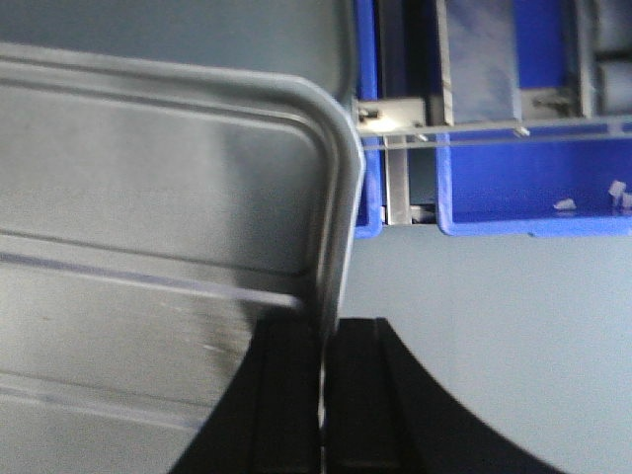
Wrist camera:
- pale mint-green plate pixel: Can't see any pale mint-green plate
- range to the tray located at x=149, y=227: 137 mm
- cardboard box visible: 0
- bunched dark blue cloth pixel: Not visible
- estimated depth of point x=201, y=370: 145 mm
